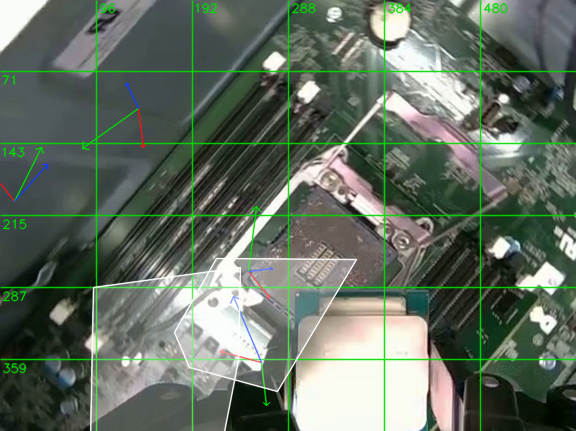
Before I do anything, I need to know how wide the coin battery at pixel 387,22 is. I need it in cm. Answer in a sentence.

To grasp the coin battery at pixel 387,22, the gripper must open about 2.1 cm.

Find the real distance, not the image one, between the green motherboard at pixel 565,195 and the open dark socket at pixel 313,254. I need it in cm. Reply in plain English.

Straight-line distance, the green motherboard at pixel 565,195 to the open dark socket at pixel 313,254: 13.1 cm.

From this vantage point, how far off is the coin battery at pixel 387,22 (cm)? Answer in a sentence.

The coin battery at pixel 387,22 lies at roughly 22.0 cm from the camera.

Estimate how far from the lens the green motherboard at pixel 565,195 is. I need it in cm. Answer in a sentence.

As far as I can tell, the green motherboard at pixel 565,195 is 23.0 cm from the camera.

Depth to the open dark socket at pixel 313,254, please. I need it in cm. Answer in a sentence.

The open dark socket at pixel 313,254 lies at roughly 22.1 cm from the camera.

